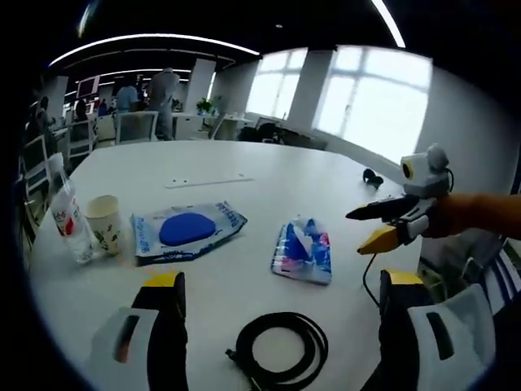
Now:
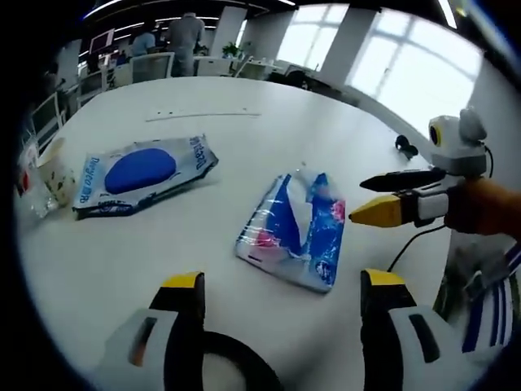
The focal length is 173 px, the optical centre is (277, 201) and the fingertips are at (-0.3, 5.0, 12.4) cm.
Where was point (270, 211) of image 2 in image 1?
[285, 246]
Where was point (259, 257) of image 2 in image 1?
[288, 268]
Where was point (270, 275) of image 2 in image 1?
[295, 280]
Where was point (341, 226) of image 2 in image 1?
[328, 249]
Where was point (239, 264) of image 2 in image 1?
[275, 277]
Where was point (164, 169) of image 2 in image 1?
[207, 227]
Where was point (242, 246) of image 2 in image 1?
[275, 267]
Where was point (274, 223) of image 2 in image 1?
[289, 252]
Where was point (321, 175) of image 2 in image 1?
[310, 220]
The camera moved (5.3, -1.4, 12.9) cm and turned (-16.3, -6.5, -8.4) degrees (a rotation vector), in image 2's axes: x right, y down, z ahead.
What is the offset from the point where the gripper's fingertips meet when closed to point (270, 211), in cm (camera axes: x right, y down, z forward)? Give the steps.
Same point in image 1: (285, 246)
Lens distortion: small
With the camera's turn undone = (285, 246) rotated by (16.3, 6.5, 8.4) degrees = (301, 198)
Disparity in x = 301 − 270 = 31 px
Pixels from centre = 301 − 277 = 24 px
Depth = (focal length × move right − pixels from centre × move ahead) / disparity = (173 × 5.3 − 24 × 12.9) / 31 = (916.9 − 309.6) / 31 = 607.3 / 31 = 19.6 cm
Right of the camera = (x − centre x) × depth / focal length = (270 − 277) × 19.6 / 173 = -0.8 cm
Down from the camera = (y − centre y) × depth / focal length = (211 − 201) × 19.6 / 173 = 1.1 cm
From the fingertips = (right, down, depth) − fingertips = (-0.8, 1.1, 19.6) − (-0.3, 5.0, 12.4) = (-0.5, -3.9, 7.2) cm
Between the fingers? no
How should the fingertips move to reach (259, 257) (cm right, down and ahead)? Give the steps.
Same point in image 1: (288, 268)
Lens distortion: small
With the camera's turn undone = (288, 268) rotated by (16.3, 6.5, 8.4) degrees = (301, 218)
Disparity in x = 301 − 259 = 42 px
Pixels from centre = 301 − 277 = 24 px
Depth = (focal length × move right − pixels from centre × move ahead) / disparity = (173 × 5.3 − 24 × 12.9) / 42 = (916.9 − 309.6) / 42 = 607.3 / 42 = 14.5 cm
Right of the camera ≈ -1.6 cm
Down from the camera ≈ 4.9 cm
From the fingertips = (right, down, depth) − fingertips = (-1.6, 4.9, 14.5) − (-0.3, 5.0, 12.4) = (-1.3, -0.1, 2.1) cm
Between the fingers? no
